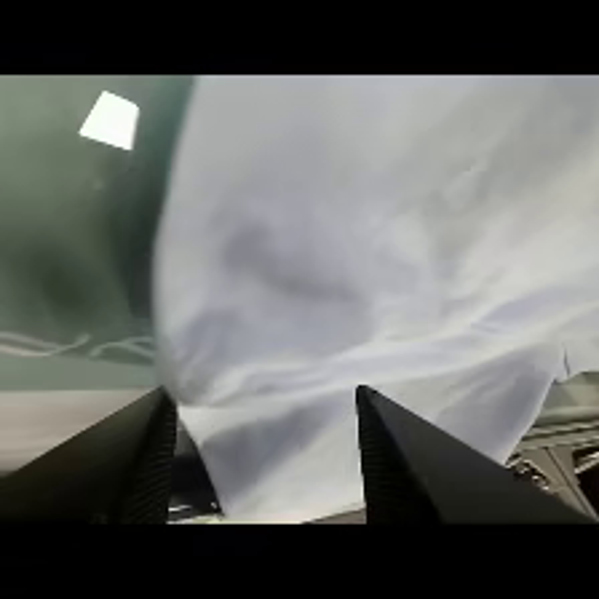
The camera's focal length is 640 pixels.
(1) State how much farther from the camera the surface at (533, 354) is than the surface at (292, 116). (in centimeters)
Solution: 15.3 centimetres
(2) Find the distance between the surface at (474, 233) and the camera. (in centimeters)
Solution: 18.1 centimetres
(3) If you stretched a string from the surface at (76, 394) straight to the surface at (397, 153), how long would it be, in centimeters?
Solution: 10.4 centimetres
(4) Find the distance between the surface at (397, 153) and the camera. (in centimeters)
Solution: 14.1 centimetres
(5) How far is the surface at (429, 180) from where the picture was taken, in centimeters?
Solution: 15.3 centimetres
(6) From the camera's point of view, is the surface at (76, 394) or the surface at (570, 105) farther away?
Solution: the surface at (76, 394)
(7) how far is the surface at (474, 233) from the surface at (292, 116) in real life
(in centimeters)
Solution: 8.2 centimetres
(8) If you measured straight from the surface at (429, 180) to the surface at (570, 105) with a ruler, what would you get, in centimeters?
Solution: 3.6 centimetres
